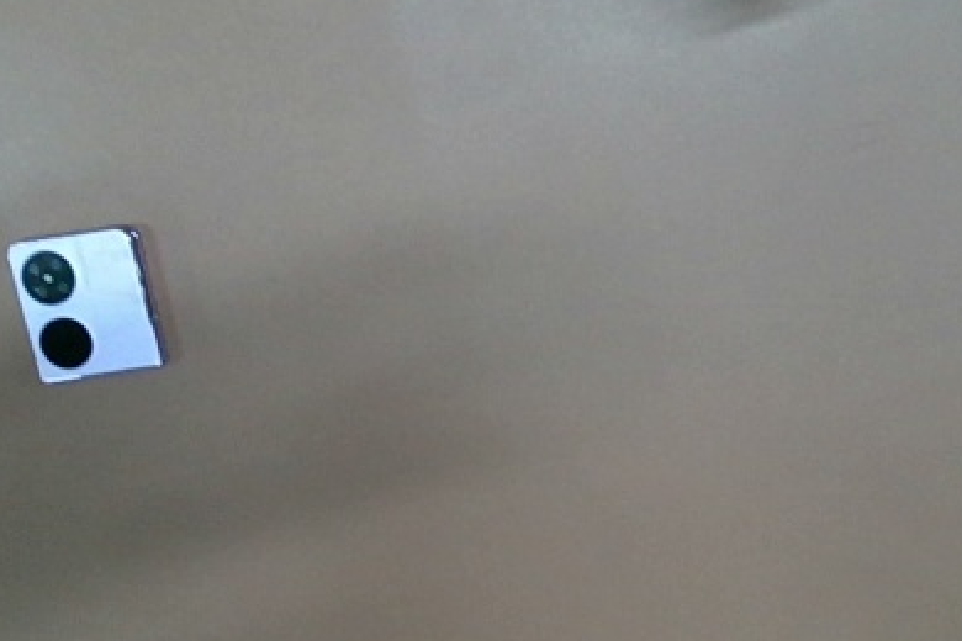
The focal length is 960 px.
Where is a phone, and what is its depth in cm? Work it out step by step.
Position in the image: (87, 304)
Endpoints: (70, 233), (101, 375)
Span in the image = √((101 − 70)² + (375 − 233)²) = 145 px
Real span ≈ 8.5 cm
Depth = focal length × real span ÷ span in the image = 960 × 8.5 ÷ 145 = 56.3 cm
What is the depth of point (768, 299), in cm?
56.9
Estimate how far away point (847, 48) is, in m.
0.53
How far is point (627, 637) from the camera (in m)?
0.63
